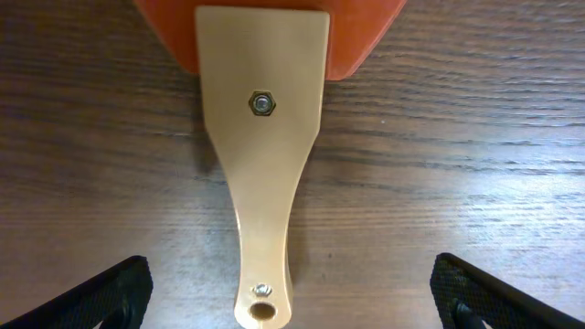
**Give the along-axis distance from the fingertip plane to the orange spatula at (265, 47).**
11 millimeters

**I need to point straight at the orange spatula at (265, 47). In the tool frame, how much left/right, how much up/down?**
6 millimeters to the left, 66 millimeters up

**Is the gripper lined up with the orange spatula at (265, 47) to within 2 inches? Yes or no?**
No

